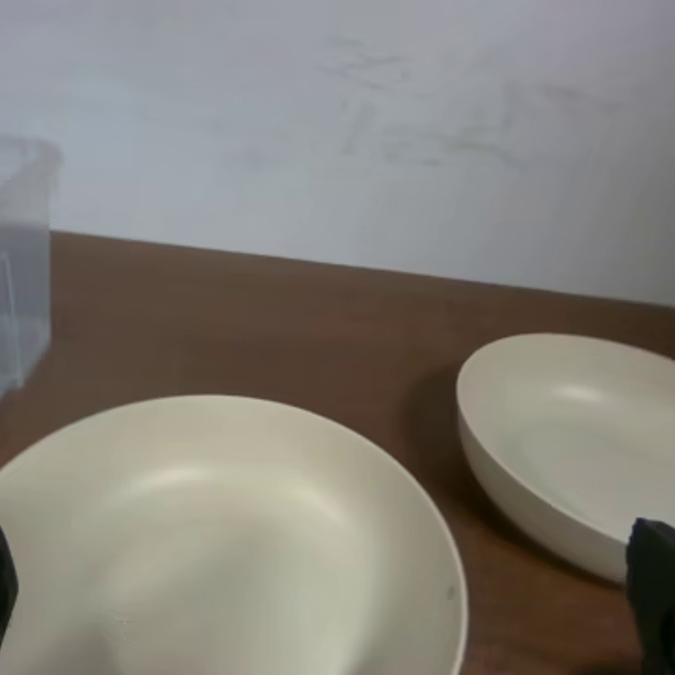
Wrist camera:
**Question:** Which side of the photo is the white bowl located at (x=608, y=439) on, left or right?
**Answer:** right

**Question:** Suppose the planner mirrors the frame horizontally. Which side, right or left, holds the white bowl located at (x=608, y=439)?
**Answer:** left

